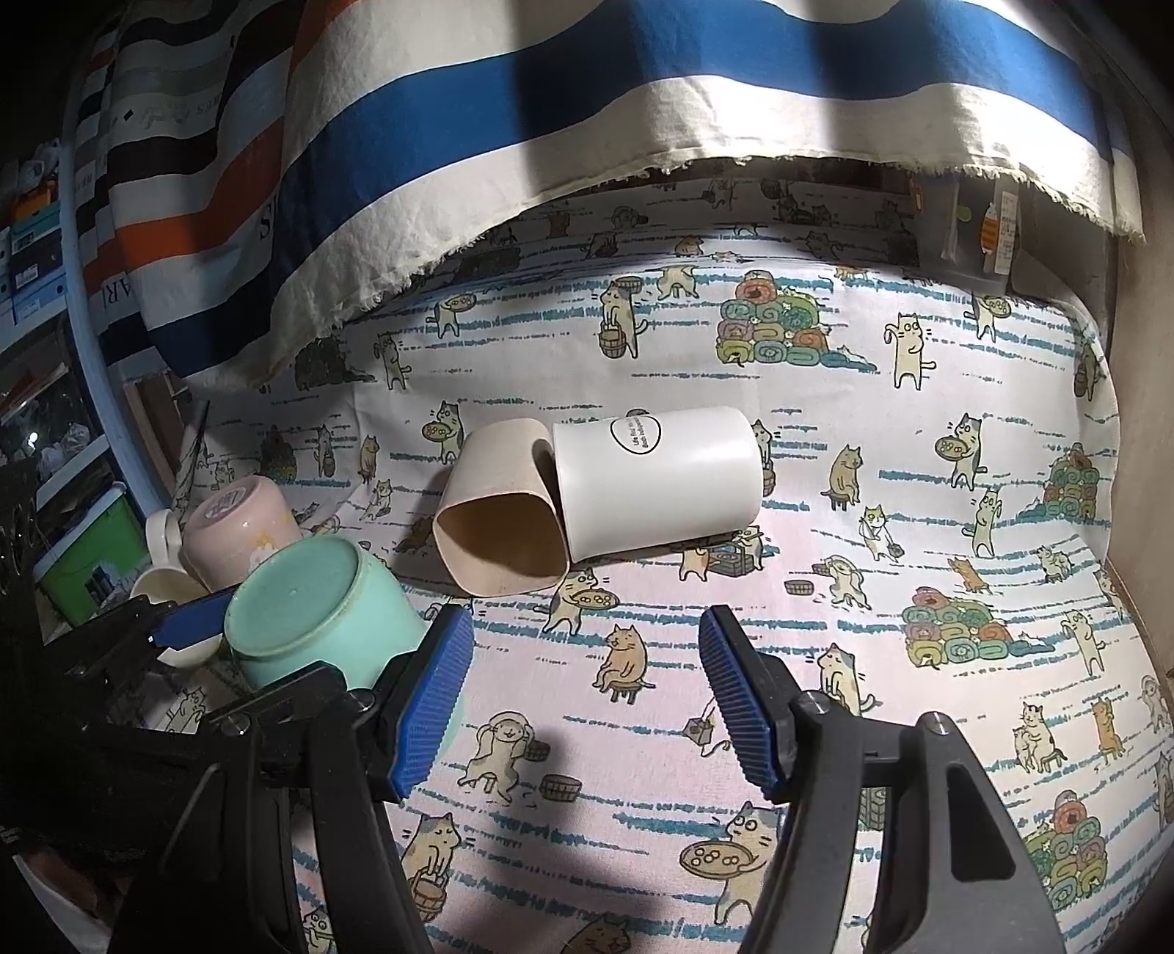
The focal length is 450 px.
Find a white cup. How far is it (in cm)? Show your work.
Location: (642, 481)
Opposite edges: (651, 414), (668, 543)
Apparent size = sqrt((668 - 651)**2 + (543 - 414)**2) = 130 px
True size ~ 7.0 cm
Depth = focal length * true size / apparent size = 450 * 7.0 / 130 = 24.2 cm
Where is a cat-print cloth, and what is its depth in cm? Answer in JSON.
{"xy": [935, 432], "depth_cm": 23.4}
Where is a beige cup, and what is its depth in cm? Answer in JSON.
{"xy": [495, 525], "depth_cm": 28.0}
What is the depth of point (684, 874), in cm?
11.5
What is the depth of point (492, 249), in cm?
39.0
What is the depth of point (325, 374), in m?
0.363
